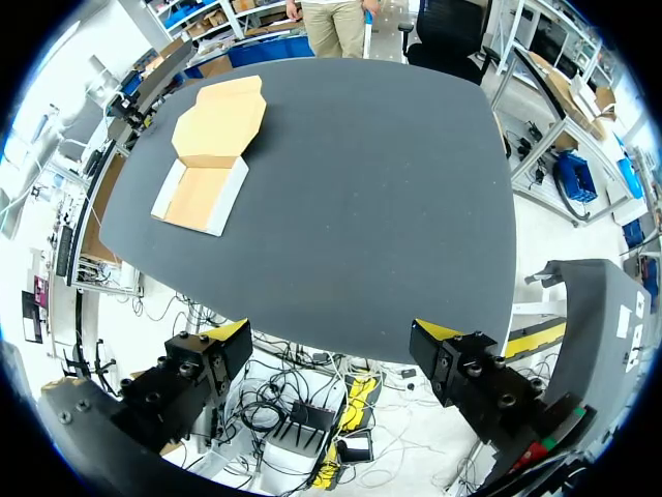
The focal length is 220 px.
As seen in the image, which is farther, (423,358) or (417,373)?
(417,373)

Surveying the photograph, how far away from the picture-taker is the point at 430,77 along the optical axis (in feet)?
1.284

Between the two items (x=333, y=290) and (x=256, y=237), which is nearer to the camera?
(x=333, y=290)

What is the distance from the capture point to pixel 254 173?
36.9 cm

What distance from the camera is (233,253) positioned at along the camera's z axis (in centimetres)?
33.5

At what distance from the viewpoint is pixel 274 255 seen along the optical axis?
0.324 m

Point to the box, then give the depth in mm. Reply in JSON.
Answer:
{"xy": [202, 187], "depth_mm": 382}

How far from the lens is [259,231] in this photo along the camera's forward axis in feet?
1.106

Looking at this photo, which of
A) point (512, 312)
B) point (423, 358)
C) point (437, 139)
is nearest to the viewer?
point (423, 358)

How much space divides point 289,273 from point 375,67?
1.809ft

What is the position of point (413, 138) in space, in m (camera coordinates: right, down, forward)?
(0.148, -0.205, 0.347)

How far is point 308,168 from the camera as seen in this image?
0.355 m

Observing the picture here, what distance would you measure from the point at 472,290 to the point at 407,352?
133 millimetres

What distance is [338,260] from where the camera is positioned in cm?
31.0

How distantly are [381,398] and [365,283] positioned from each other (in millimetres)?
913

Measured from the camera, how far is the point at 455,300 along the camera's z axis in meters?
0.273

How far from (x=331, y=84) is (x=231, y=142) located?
0.279 metres

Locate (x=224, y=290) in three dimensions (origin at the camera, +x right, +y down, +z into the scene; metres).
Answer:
(-0.177, 0.067, 0.321)
